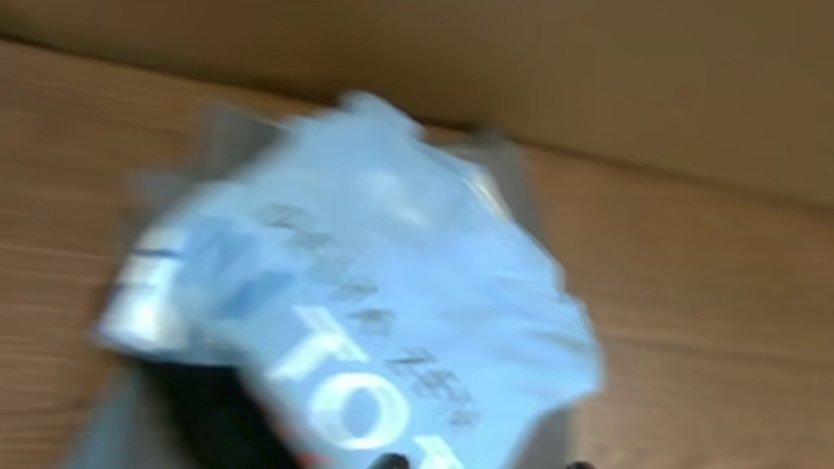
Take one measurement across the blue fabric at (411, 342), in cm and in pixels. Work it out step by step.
True span ≈ 21.7 cm
Endpoints: (203, 191), (531, 430)
Apparent span = √((531 − 203)² + (430 − 191)²) = 406 px
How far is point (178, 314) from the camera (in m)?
0.238
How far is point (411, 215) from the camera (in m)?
0.306
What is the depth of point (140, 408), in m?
0.305
